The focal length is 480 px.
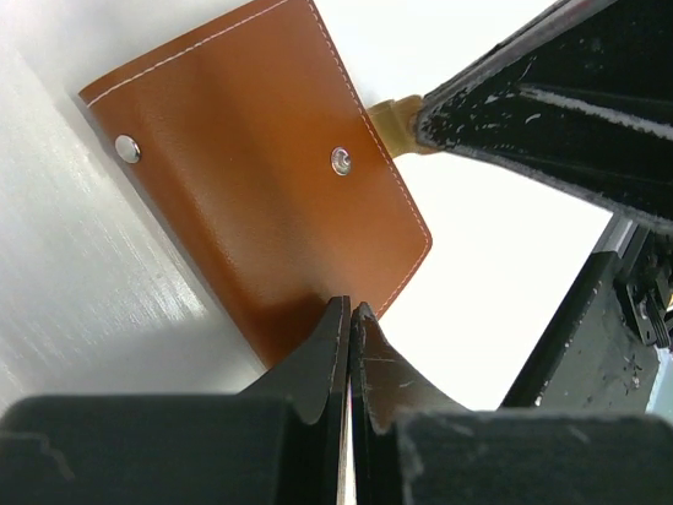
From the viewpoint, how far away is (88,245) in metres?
0.11

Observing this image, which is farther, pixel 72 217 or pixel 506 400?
pixel 506 400

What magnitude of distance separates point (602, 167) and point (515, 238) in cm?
12.0

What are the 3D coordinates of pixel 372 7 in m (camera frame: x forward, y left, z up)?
(0.184, -0.014, 0.095)

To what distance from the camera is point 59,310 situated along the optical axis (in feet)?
0.36

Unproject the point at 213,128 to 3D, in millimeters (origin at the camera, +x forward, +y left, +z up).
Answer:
(124, 32, 32)

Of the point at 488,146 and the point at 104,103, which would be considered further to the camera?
the point at 488,146

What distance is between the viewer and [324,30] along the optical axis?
15.0 cm

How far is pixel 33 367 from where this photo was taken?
0.10 metres

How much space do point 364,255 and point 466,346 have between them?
0.09m

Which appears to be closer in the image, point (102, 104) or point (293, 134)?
point (102, 104)

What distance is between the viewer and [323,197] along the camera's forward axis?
0.483 feet

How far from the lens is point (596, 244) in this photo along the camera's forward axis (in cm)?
33.2

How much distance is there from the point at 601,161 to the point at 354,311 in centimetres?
8.0

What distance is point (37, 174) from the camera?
108 millimetres

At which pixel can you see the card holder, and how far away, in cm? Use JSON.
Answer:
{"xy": [253, 166], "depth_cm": 13.2}

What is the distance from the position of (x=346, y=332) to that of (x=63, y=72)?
0.09 metres

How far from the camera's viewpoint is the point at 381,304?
161 mm
